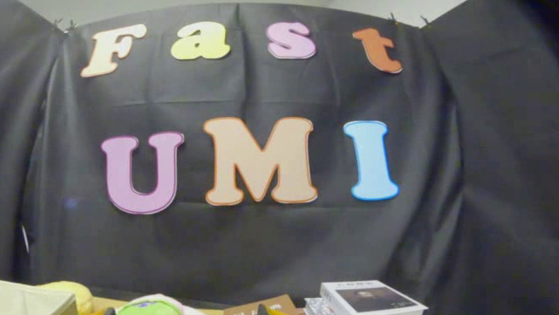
how far away is the books at <370, 307> from the camera in this shot
Answer in inches.
18.9
Can you tell how far the point at <208, 203> is from the camera? Answer in inches.
34.7
The point at <19, 223> — depth? Answer in inches.
27.0
